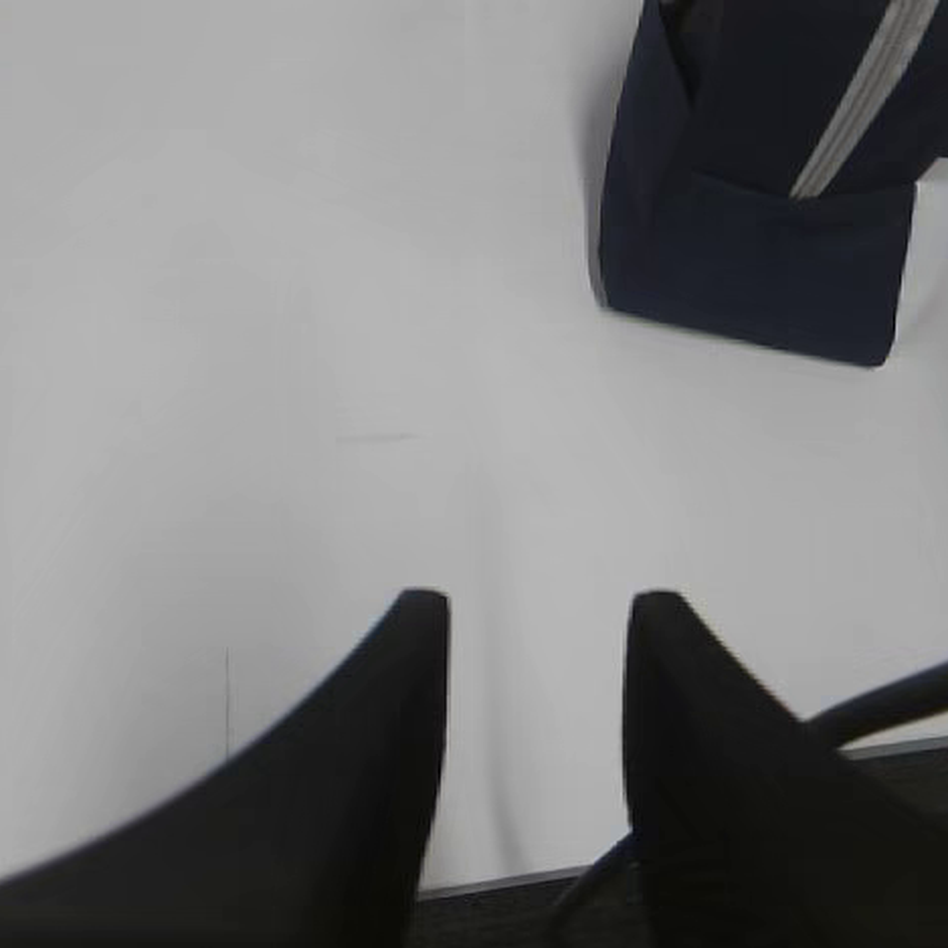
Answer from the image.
* **the zipper at (882, 51) ahead of fingertips along the gripper's axis:** 286 millimeters.
* **tool tip to the bag at (815, 152) along axis:** 316 millimeters.
* **fingertip-to-zipper at (882, 51) lateral offset:** 122 millimeters right.
* **sideways and up-down fingertip shift to the bag at (815, 152):** 110 millimeters right and 41 millimeters up.
* **Hand cam up/down from the gripper axis for the zipper at (882, 51):** Up.
